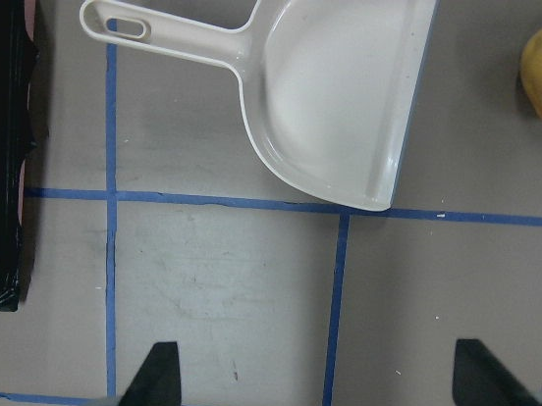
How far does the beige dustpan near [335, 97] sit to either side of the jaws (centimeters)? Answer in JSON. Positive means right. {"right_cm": 3.1}
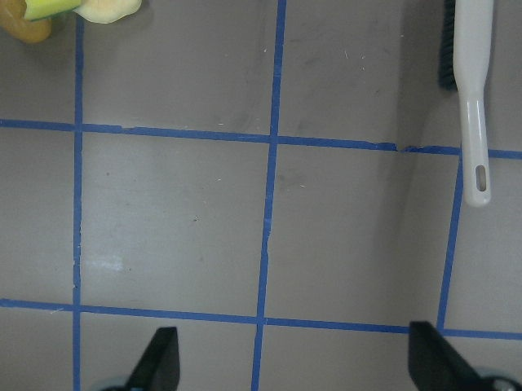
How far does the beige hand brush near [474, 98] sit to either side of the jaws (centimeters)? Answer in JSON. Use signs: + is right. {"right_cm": 21.4}
